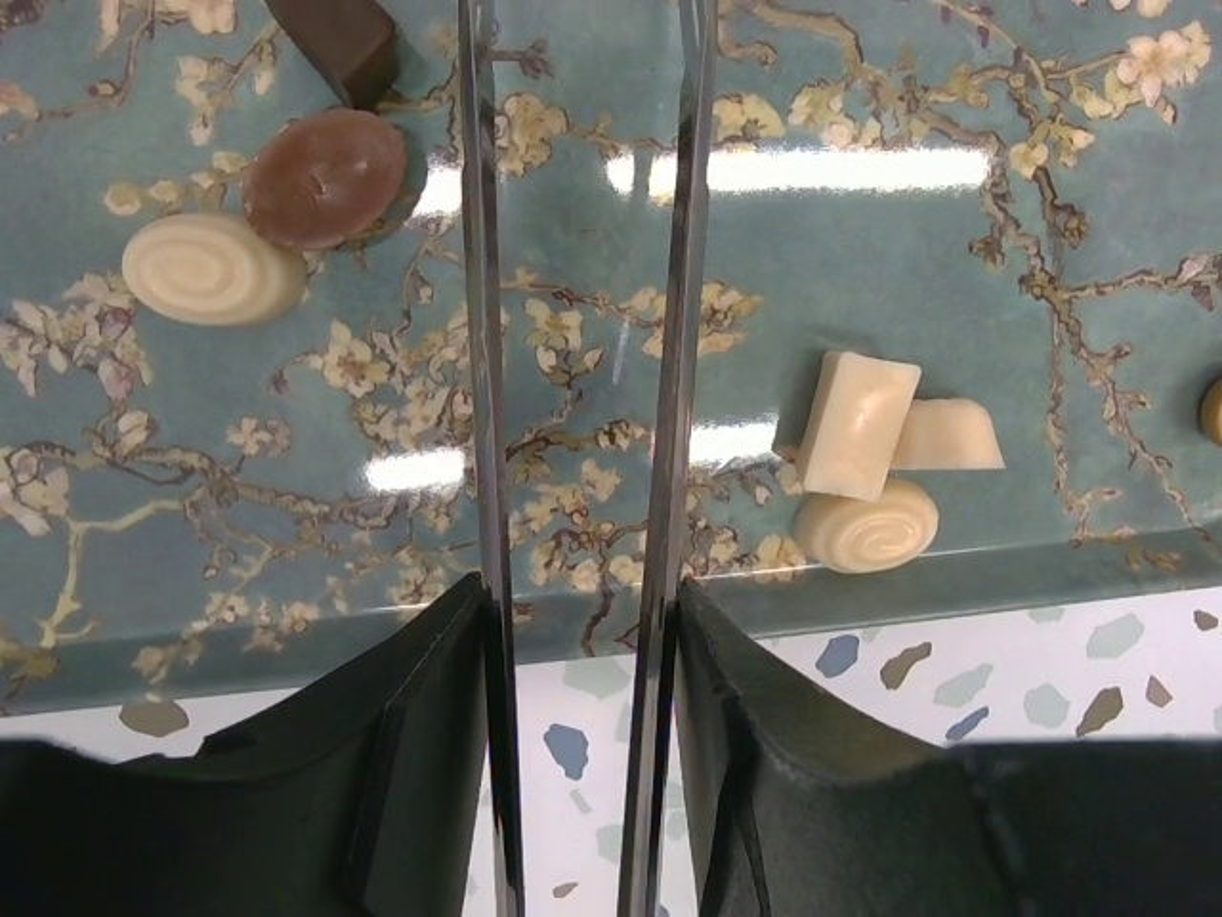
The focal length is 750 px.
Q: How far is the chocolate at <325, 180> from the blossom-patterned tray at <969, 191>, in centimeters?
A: Best guess: 15.2cm.
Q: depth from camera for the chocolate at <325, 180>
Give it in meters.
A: Around 0.153m.
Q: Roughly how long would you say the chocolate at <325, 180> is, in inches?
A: I'd put the chocolate at <325, 180> at 1.4in.
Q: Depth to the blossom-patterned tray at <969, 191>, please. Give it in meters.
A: Roughly 0.185m.
